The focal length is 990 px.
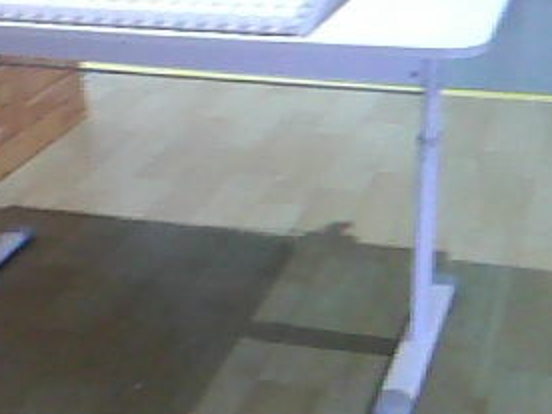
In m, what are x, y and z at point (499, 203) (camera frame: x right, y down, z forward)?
(0.543, -0.009, 2.394)

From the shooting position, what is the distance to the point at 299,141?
110.63 inches

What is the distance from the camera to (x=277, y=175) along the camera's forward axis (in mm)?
2603

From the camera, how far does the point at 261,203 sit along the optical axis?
2446 mm

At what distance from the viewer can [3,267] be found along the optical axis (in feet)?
6.928

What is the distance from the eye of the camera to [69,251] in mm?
2193

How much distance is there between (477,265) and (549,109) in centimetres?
105.8

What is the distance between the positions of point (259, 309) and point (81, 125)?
46.30 inches

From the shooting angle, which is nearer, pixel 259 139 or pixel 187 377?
pixel 187 377

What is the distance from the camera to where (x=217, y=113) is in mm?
3045

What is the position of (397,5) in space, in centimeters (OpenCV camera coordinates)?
(17.8, -29.6, 146.7)

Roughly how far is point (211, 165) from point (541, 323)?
3.596 feet

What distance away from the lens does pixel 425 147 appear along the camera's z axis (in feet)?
5.293

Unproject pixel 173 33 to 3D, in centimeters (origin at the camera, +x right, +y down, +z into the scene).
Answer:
(-12.9, -21.7, 125.6)

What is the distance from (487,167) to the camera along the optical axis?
8.519 feet

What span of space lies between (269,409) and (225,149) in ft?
4.140

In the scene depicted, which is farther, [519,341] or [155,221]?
[155,221]

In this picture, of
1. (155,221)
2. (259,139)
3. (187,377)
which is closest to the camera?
(187,377)

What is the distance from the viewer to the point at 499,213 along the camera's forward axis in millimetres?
2334

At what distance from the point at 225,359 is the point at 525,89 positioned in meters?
1.790

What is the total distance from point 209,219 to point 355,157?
0.517 meters

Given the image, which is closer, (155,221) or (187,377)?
(187,377)

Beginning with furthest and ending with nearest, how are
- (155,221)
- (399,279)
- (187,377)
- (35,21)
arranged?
(155,221), (399,279), (187,377), (35,21)
